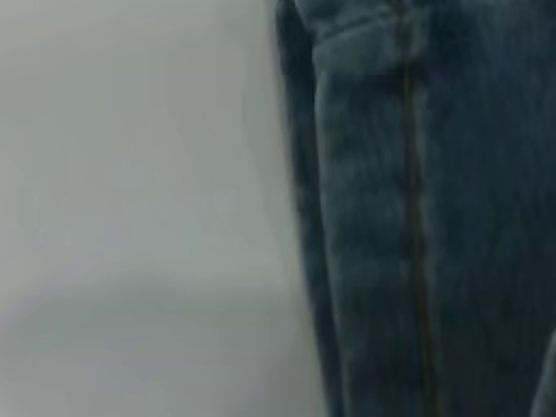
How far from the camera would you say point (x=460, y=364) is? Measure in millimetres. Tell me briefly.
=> 228 mm.
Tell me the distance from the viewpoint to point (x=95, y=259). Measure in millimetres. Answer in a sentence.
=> Point (x=95, y=259) sits about 237 mm away.
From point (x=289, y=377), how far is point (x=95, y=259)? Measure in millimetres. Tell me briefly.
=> Straight line: 41 mm.
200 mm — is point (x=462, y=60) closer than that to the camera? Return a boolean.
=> False
